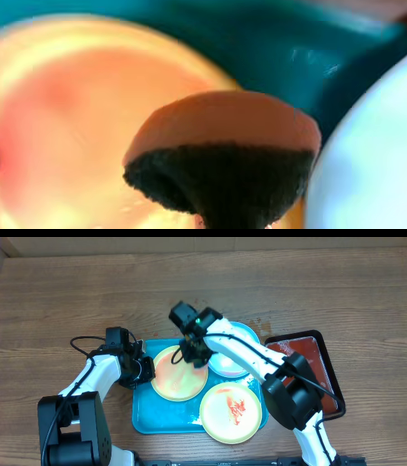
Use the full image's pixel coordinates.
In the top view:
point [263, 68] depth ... 0.12 m
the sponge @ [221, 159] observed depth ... 0.07 m
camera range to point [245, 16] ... 0.12 m
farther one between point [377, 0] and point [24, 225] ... point [24, 225]
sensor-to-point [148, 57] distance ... 0.13 m
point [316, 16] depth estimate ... 0.11 m
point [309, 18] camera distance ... 0.11 m
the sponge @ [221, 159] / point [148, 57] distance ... 0.08 m
